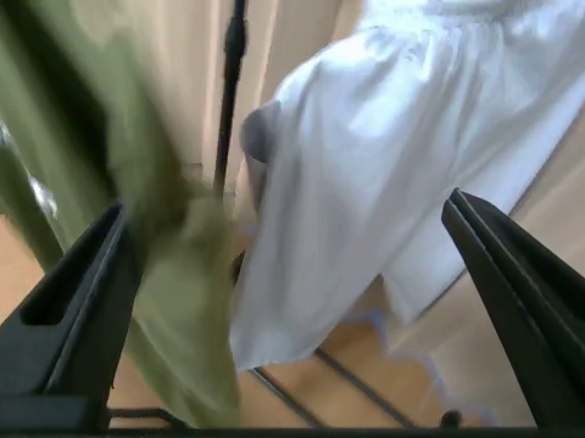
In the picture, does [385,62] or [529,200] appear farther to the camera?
[529,200]

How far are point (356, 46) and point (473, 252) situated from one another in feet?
0.650

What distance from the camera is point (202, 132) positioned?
3.818ft

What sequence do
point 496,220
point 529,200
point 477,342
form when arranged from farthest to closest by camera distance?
1. point 477,342
2. point 529,200
3. point 496,220

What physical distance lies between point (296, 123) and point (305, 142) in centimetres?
2.0

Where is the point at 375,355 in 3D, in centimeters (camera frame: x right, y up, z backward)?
(23.6, -38.8, -111.7)

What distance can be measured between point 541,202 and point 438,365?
0.628 m

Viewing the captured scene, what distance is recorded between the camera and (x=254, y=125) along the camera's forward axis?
1.132ft

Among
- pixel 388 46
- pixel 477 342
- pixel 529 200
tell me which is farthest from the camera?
pixel 477 342

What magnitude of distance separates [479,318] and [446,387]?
28.7 centimetres

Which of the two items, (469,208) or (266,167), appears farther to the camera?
(266,167)

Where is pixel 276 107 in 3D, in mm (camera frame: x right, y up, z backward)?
(-14, 93, -330)

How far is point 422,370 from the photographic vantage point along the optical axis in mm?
1117

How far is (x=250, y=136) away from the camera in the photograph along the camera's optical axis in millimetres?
352

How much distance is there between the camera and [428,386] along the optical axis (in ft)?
3.596

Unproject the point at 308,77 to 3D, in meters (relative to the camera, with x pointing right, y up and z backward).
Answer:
(0.012, 0.106, -0.296)

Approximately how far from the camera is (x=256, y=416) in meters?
0.972

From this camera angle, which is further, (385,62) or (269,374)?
(269,374)

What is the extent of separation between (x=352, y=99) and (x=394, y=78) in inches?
1.35

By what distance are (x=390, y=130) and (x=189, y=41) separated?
765 millimetres

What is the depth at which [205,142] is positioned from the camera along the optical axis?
1180 millimetres

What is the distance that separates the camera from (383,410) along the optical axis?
3.397 ft

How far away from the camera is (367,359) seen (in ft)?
3.630
